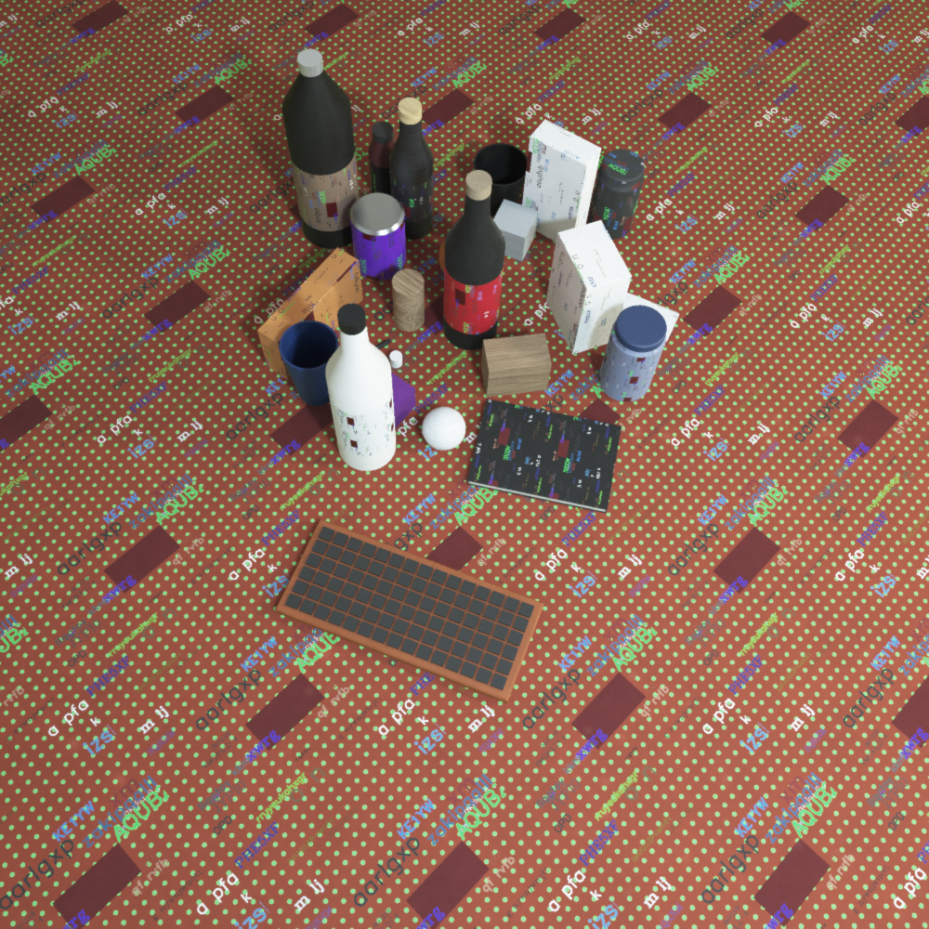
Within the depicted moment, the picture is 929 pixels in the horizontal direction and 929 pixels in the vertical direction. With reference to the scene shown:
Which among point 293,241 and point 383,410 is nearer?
point 383,410

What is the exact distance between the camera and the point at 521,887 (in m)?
1.132

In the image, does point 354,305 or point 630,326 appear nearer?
point 354,305

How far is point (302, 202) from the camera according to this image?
1.438 meters

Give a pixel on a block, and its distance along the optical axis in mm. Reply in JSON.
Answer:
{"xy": [516, 228], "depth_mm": 1468}

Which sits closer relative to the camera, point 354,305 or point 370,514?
point 354,305

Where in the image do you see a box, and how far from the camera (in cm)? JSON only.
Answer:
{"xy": [586, 285], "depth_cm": 130.3}

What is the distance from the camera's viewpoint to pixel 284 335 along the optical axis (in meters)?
1.311

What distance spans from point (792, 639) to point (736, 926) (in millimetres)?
339

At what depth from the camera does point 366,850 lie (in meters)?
1.144

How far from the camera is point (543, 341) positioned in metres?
1.370

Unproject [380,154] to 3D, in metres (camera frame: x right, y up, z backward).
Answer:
(-0.119, 0.438, -1.459)

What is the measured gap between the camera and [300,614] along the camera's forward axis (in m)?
1.248

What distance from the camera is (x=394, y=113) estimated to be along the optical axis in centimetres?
162.9

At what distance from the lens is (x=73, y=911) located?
3.637 ft

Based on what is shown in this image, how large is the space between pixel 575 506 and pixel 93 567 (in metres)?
0.611

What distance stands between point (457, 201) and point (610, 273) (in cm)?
34.8

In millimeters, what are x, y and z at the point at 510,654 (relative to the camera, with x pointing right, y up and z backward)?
(55, -226, -1230)

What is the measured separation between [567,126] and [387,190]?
0.321 metres
